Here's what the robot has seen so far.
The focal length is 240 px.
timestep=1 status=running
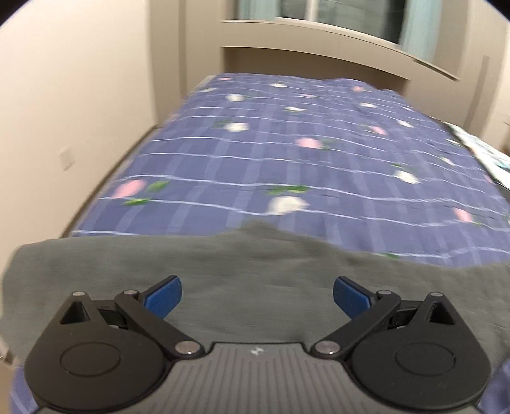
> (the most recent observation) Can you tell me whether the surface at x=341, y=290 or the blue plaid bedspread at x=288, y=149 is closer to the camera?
The surface at x=341, y=290
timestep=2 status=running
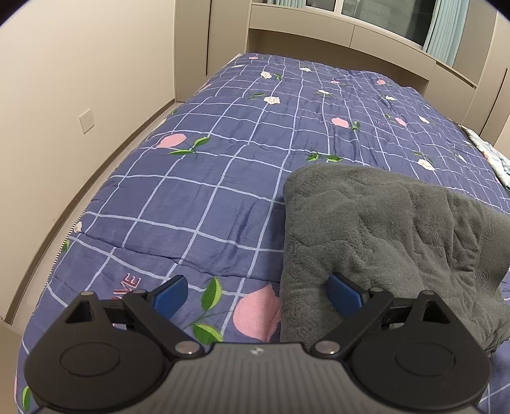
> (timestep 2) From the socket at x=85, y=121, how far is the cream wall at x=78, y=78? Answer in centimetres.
21.7 cm
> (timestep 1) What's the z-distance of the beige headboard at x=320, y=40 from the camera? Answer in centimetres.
124.5 cm
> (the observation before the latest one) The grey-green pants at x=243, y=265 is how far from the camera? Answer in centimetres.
21.9 cm
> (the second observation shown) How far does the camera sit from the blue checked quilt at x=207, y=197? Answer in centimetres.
26.8 cm
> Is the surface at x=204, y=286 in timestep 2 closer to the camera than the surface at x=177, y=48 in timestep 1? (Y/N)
Y
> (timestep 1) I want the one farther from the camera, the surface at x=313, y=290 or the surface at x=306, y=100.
The surface at x=306, y=100
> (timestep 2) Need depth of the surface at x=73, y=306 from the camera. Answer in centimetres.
6.9 cm
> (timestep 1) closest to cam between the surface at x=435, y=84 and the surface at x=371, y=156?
The surface at x=371, y=156
